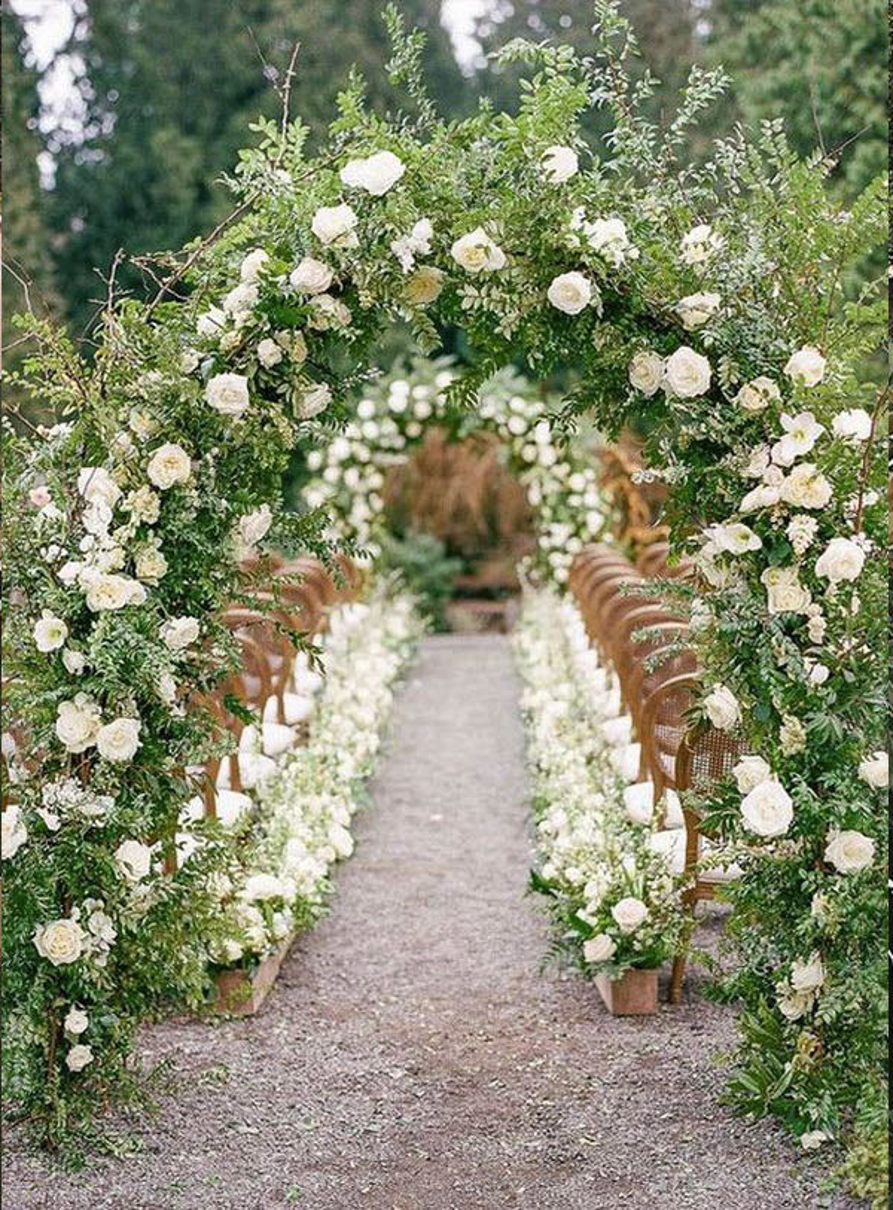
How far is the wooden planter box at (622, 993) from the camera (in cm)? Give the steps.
Edge pixels: (594, 984), (659, 984)
True size ≈ 21.2 cm
Apparent size = 659 - 594 = 65 px
Focal length ≈ 1590 px
Depth = focal length · true size / apparent size = 1590 · 21.2 / 65 = 518.6 cm
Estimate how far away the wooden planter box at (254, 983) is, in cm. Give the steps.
Edge pixels: (214, 1013), (294, 937)
True size ≈ 36.1 cm
Apparent size = √((294 - 214)² + (1013 - 937)²) = 110 px
Depth = focal length · true size / apparent size = 1590 · 36.1 / 110 = 521.8 cm
